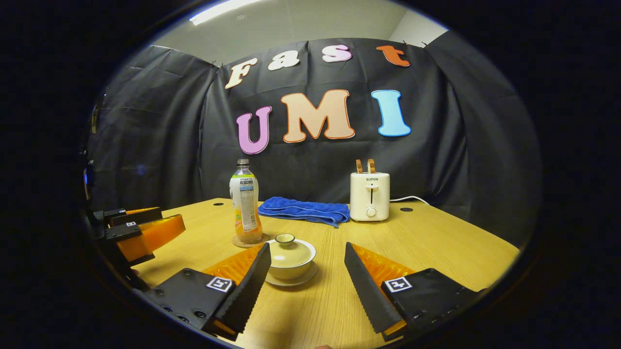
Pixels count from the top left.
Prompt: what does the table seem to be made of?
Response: it looks like it's made of light-coloured wood.

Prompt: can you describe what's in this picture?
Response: a gripper reaches over a table holding a lidded bowl, a drink bottle, a blue cloth and a white toaster, with colourful letters spelling "fast umi" on a black curtain behind.

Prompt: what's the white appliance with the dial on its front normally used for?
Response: toasting bread

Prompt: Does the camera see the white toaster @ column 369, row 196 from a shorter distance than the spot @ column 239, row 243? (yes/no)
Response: no

